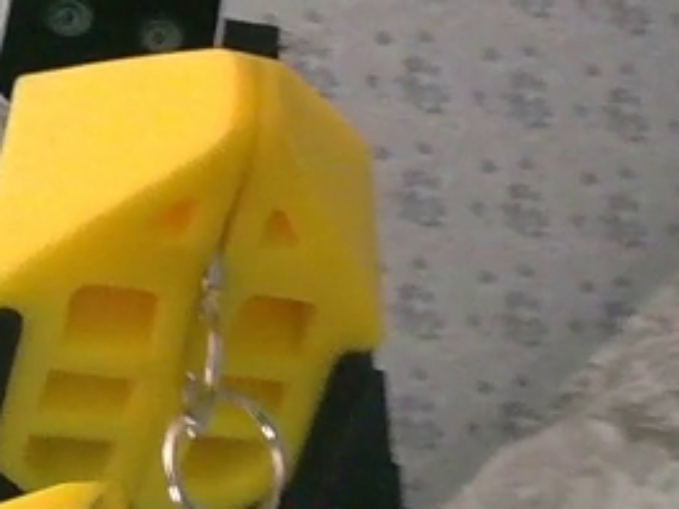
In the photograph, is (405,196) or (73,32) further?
(405,196)

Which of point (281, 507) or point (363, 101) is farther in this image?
point (363, 101)

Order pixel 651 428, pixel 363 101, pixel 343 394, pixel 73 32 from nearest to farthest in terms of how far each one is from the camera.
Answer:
1. pixel 343 394
2. pixel 73 32
3. pixel 651 428
4. pixel 363 101

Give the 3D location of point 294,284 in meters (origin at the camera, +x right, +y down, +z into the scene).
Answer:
(-0.005, 0.003, 0.122)

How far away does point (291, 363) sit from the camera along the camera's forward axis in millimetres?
129

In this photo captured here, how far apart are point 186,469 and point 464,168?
0.65 m

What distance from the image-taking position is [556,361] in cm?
81.1

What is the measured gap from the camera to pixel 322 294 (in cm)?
12.4

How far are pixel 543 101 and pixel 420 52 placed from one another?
109 millimetres

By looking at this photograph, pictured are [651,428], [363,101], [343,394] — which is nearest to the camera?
[343,394]

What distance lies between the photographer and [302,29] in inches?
29.04

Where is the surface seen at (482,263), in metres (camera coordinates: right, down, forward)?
(0.113, 0.006, 0.788)

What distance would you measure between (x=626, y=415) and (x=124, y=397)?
573 mm

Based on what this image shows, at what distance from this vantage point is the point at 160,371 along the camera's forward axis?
12.6 cm

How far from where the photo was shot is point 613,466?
0.62 m

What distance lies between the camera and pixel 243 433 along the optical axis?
0.14 m

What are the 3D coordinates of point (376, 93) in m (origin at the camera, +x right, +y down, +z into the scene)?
(0.029, -0.122, 0.755)

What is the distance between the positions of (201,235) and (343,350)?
2.6 cm

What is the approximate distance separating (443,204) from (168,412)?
656mm

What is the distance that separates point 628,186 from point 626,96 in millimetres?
74

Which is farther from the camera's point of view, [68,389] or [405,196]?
[405,196]

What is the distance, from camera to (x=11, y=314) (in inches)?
4.64

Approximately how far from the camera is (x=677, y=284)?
73.1 cm
